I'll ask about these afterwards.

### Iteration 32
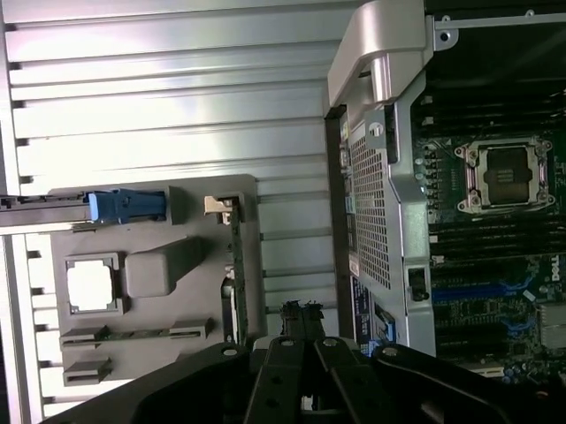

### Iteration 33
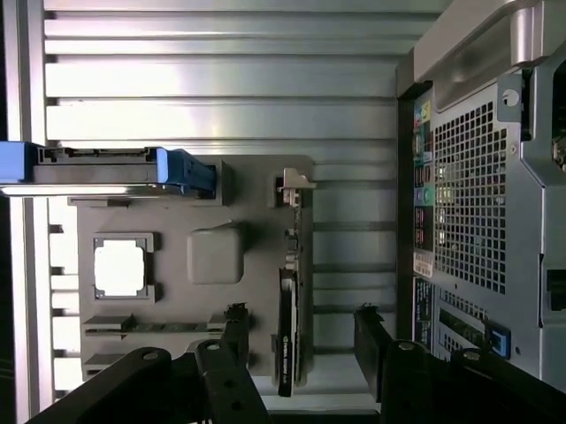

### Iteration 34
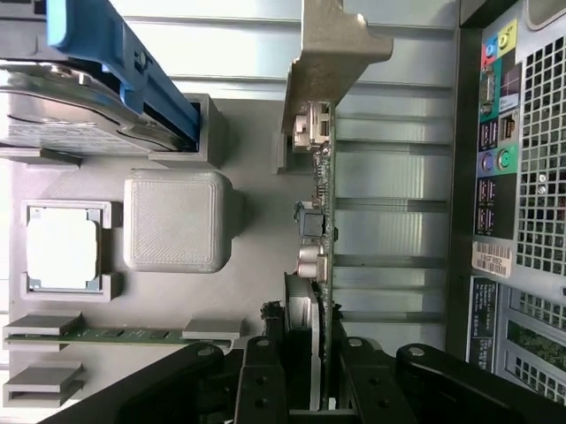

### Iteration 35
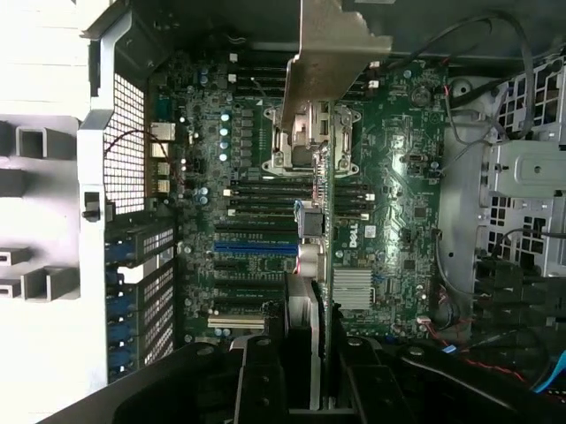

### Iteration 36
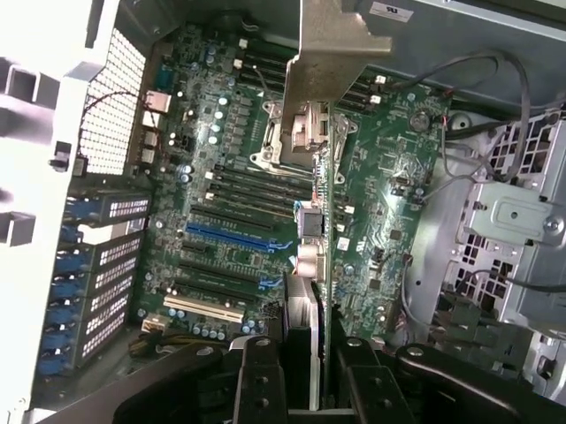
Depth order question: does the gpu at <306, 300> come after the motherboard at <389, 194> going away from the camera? No
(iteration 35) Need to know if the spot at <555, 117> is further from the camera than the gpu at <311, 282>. Yes
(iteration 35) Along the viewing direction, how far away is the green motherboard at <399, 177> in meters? Looks like 0.377 m.
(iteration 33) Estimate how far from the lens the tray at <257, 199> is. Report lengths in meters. Somewhere near 0.325 m.
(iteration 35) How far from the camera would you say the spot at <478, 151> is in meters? It's about 0.388 m away.
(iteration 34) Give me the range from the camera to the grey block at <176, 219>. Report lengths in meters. I'd estimate 0.095 m.
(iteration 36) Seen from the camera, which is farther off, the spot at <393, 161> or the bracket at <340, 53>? The spot at <393, 161> is farther.
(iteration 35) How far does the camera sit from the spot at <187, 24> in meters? Looks like 0.311 m.
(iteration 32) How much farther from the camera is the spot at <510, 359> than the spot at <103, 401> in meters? 0.284 m.
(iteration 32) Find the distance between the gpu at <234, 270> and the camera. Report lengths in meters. Around 0.289 m.
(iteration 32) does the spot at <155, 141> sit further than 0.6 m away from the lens No
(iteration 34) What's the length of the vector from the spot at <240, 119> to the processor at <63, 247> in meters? My estimate is 0.141 m.
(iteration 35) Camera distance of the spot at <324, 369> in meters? Roughly 0.116 m from the viewpoint.
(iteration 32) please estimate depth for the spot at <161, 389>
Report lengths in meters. 0.083 m from the camera.
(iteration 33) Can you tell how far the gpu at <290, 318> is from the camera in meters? That's 0.252 m.
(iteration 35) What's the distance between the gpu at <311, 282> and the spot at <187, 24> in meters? Approximately 0.281 m.
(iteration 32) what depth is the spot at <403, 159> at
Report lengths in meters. Around 0.220 m.
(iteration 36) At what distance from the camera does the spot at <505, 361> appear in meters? I'd say 0.311 m.
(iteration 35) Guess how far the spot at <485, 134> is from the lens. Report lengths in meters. It's about 0.357 m away.
